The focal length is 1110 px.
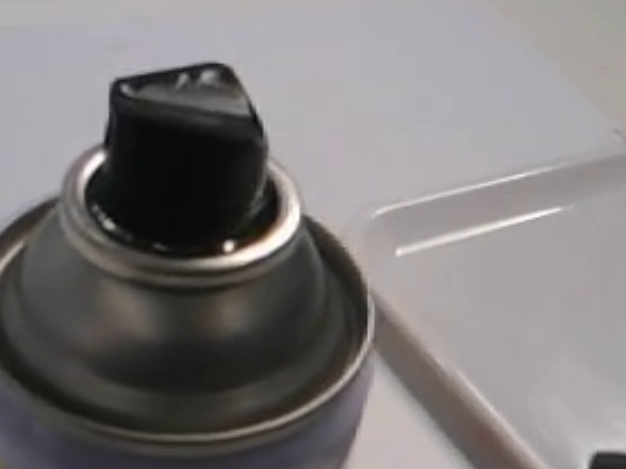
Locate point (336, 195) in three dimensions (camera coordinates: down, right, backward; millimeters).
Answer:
(-14, 9, -412)

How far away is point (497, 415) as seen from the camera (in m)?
0.33

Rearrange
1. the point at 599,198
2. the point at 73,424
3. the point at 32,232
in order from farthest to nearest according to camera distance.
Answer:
the point at 599,198
the point at 32,232
the point at 73,424

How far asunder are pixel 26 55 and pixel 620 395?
270 millimetres

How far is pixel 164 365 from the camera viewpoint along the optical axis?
5.57 inches

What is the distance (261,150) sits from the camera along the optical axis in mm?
144

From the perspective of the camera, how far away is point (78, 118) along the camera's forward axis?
0.43m

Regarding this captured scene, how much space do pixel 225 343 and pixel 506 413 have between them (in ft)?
0.67

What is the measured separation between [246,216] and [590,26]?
436 mm

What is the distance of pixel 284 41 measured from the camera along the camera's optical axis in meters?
0.50

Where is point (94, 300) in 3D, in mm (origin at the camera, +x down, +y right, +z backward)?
(9, -28, -143)

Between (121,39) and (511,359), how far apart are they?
0.748 feet

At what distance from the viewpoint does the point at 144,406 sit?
14.0cm

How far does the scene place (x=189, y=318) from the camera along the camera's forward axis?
0.14 metres

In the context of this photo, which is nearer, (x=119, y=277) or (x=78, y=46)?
(x=119, y=277)

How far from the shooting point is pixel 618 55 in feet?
1.73

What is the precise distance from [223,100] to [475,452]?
0.660 feet

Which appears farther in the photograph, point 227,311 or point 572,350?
point 572,350

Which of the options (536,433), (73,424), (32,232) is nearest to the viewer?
(73,424)

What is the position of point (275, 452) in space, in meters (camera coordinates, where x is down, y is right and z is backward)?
(0.028, -0.005, -0.145)

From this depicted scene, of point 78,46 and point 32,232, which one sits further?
point 78,46

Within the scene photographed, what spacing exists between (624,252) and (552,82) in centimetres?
11.9

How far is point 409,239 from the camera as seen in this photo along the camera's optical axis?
1.273 feet
